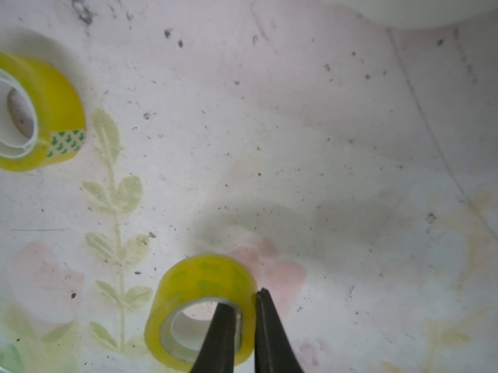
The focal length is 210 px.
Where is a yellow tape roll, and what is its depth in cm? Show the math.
Location: (18, 150)
Opposite edges: (1, 167), (28, 57)
Size in pixels = √((28 - 1)² + (167 - 57)²) = 113 px
Physical size ≈ 4.9 cm
Depth = focal length × physical size / size in pixels = 210 × 4.9 / 113 = 9.1 cm
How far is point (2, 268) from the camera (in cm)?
14.1
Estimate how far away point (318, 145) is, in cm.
9.5
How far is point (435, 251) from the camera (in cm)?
10.4
